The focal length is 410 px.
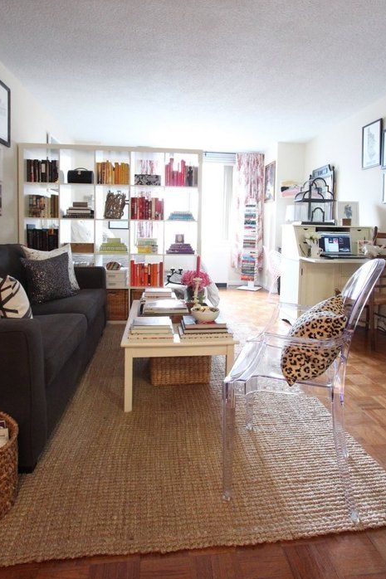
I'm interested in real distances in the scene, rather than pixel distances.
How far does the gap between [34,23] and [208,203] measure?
186 inches

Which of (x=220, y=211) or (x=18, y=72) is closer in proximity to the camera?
(x=18, y=72)

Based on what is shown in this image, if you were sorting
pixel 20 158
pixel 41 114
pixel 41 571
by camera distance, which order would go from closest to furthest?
pixel 41 571
pixel 20 158
pixel 41 114

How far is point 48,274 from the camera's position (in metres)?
3.20

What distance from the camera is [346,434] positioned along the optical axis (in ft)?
6.63

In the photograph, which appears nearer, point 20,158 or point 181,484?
point 181,484

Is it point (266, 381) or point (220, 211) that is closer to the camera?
point (266, 381)

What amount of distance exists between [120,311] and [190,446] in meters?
2.56

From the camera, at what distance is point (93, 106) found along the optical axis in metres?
4.83

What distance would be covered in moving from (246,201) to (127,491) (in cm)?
610

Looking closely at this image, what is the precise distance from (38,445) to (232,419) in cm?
78

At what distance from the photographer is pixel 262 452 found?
1.82 m

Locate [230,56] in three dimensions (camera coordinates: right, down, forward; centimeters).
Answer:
(31, -191, 330)

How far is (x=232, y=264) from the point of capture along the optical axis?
7316 mm

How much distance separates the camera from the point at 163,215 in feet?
14.2

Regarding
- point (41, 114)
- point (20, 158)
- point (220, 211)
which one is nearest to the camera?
point (20, 158)

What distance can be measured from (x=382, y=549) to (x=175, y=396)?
1.36 metres

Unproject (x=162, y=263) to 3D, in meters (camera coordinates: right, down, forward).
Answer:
(-0.32, -0.28, 4.30)

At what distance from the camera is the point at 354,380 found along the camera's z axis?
2.78 m

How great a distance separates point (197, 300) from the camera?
2.65 m

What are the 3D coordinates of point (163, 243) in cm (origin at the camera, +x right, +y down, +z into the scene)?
(-30, -49, 429)

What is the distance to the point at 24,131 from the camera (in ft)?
14.0

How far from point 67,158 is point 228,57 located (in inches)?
82.6
